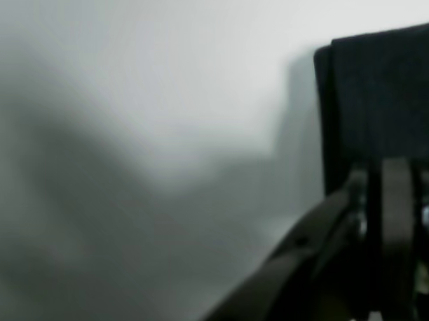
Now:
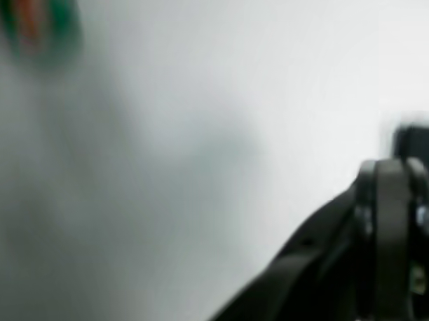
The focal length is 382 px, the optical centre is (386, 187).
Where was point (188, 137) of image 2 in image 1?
out of view
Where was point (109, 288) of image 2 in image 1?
[58, 31]
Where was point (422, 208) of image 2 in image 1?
on the gripper
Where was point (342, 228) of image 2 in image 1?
on the gripper
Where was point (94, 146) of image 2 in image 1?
out of view
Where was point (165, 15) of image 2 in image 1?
out of view
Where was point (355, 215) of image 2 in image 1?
on the gripper
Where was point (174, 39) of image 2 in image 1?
out of view
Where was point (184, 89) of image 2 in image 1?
out of view
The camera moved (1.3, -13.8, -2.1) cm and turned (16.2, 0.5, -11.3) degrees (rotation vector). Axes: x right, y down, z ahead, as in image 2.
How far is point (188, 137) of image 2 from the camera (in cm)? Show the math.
Match in image 1: out of view, so can't triangulate
Depth: about 27.7 cm
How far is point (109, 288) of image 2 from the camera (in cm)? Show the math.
Match in image 1: (58, 31)
Lens distortion: too large to triangulate
Depth: about 27.3 cm
